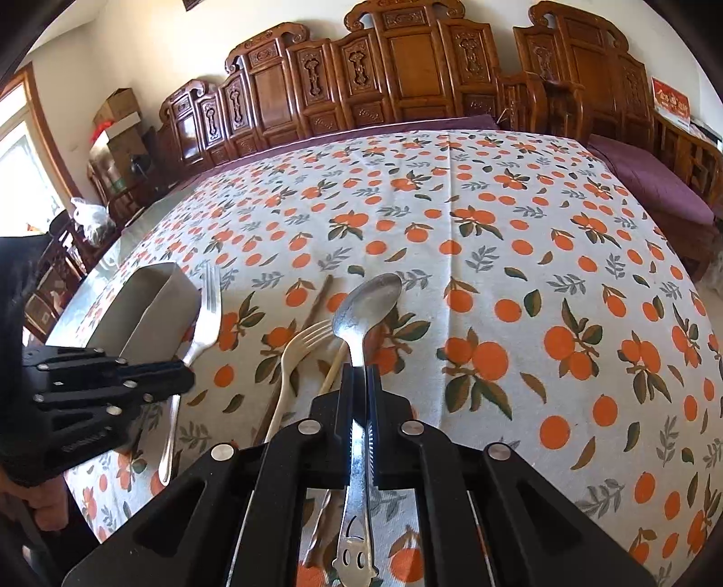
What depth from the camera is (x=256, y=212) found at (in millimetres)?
394

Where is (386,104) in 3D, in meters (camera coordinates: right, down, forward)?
(0.113, -0.853, 0.960)

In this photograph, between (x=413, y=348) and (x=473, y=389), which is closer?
(x=473, y=389)

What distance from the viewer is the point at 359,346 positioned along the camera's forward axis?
136 mm

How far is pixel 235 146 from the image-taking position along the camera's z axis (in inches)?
50.08

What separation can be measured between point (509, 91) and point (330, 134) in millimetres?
773

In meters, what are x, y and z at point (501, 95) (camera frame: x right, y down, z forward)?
(0.536, -0.795, 0.730)

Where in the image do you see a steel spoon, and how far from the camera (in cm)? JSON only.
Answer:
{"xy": [366, 307], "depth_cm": 14.8}

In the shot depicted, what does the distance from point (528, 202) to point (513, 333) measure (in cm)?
18.6

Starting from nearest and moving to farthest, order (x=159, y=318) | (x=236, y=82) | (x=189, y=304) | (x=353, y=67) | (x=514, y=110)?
1. (x=159, y=318)
2. (x=189, y=304)
3. (x=514, y=110)
4. (x=353, y=67)
5. (x=236, y=82)

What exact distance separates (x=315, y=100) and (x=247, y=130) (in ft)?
1.418

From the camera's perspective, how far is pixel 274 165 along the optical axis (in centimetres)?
55.5

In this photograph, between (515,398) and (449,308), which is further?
(449,308)

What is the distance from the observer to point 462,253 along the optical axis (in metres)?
0.230

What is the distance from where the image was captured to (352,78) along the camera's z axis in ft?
3.009

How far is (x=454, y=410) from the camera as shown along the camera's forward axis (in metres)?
0.147

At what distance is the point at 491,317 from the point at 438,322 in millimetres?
39

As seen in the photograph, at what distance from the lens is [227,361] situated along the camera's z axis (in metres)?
0.211
